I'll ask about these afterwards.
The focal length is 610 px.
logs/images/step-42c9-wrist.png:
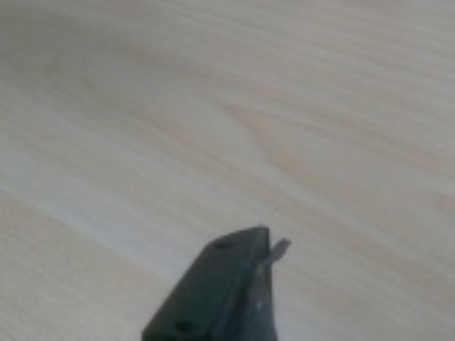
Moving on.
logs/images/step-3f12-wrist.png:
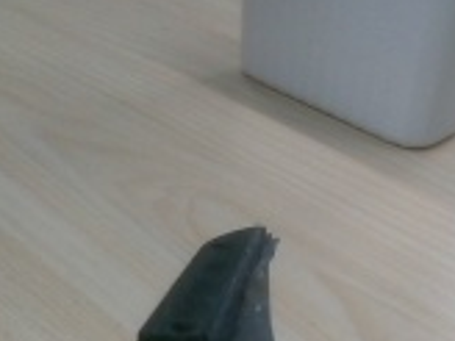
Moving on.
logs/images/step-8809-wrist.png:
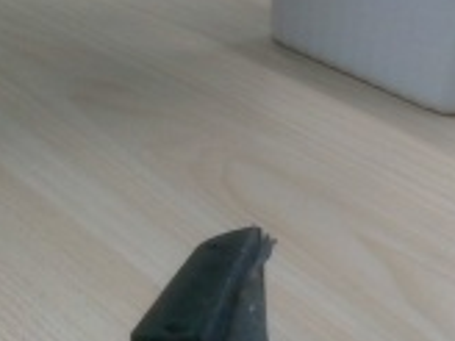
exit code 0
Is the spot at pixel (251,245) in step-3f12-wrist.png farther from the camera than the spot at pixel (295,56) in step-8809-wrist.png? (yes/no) no
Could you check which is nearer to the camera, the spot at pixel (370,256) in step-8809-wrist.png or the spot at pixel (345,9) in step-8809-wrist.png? the spot at pixel (370,256) in step-8809-wrist.png
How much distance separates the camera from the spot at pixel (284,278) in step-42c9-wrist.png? 16.2 cm
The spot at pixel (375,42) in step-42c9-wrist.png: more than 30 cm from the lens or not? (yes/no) no
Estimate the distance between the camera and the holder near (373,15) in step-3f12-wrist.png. 30.6 cm
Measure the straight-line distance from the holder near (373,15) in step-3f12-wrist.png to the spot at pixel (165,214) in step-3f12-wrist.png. 14.7 cm
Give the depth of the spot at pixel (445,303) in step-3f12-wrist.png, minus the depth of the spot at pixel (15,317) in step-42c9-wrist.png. 5.0 cm
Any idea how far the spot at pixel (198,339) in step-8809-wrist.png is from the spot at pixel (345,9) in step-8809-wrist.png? 28.9 cm
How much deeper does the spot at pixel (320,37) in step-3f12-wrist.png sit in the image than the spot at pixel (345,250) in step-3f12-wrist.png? 9.1 cm
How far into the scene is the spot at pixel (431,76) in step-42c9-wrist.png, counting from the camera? 22.1 cm
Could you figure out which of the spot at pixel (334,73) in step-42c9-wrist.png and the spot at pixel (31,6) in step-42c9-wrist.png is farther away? the spot at pixel (31,6) in step-42c9-wrist.png
